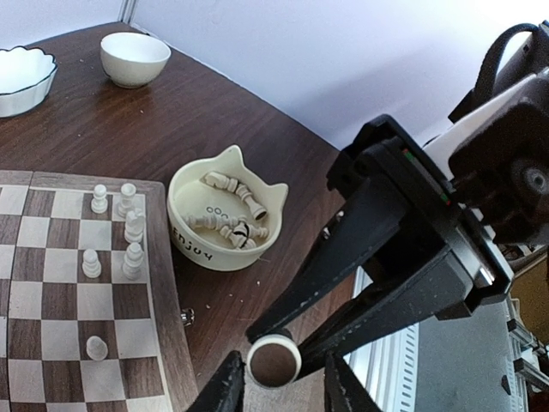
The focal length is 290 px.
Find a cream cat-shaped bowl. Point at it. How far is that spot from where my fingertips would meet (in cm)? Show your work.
Where the fingertips would meet: at (285, 364), depth ≈ 9.3 cm
Cream cat-shaped bowl: at (191, 196), depth ≈ 31.5 cm
Forward = object depth - fingertip depth = 31.5 - 9.3 = 22.2 cm
Right of the fingertips ≈ -10.4 cm
Down from the fingertips ≈ -7.3 cm
Total distance = sqrt(forward^2 + right^2 + down^2) = sqrt(22.2^2 + (-10.4)^2 + (-7.3)^2) = 25.6 cm
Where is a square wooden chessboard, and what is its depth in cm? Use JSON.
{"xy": [54, 306], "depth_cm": 16.3}
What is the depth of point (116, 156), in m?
0.304
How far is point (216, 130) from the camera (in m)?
0.431
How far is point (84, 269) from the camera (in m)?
0.187
